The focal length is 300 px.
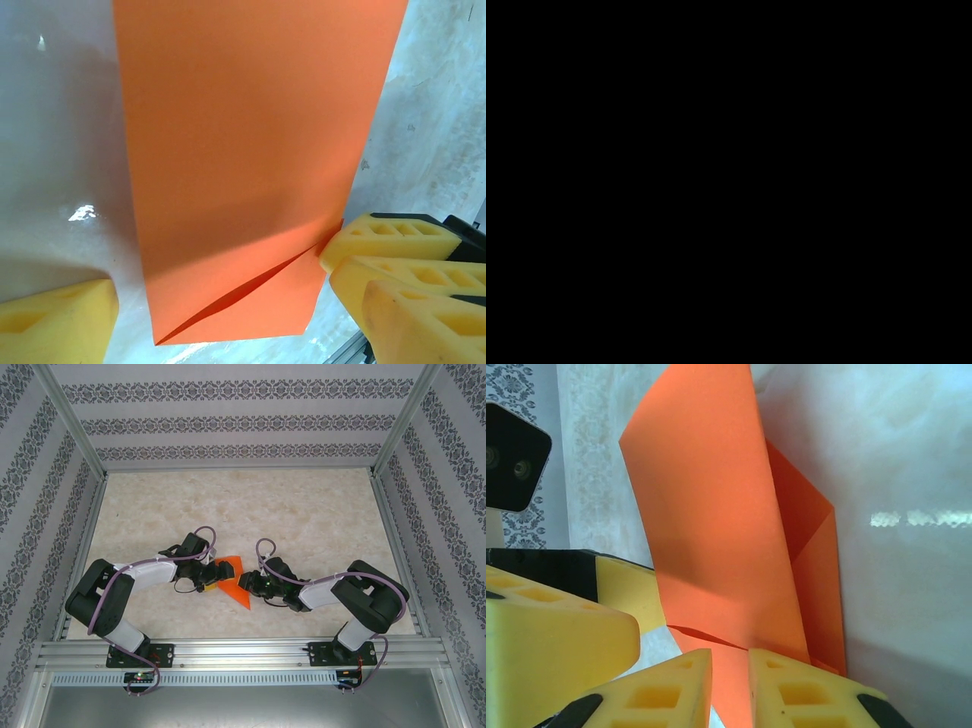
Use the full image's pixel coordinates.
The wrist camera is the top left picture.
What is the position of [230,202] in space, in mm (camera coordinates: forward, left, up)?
(106, 3, -6)

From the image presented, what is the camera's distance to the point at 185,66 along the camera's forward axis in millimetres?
79

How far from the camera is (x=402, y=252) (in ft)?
0.411

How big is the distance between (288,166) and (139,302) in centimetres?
7.4

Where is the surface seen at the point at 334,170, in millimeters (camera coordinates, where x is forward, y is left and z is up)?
(137, -44, 6)

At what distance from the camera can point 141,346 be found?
11.1 centimetres

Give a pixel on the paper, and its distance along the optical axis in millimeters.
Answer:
(243, 151), 101 millimeters

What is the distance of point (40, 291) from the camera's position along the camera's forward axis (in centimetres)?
7.9

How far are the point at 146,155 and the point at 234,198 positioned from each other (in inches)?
1.43

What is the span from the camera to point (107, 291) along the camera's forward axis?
88 millimetres

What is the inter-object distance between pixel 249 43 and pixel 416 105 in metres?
0.147

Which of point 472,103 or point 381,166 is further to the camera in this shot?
point 472,103

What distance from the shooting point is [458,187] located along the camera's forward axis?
0.352m

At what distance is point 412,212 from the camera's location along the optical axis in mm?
266

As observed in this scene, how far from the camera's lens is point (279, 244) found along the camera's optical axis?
130 millimetres

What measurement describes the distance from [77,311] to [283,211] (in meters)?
0.080

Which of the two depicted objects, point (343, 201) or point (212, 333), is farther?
point (343, 201)

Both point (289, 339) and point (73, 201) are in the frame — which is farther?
point (289, 339)
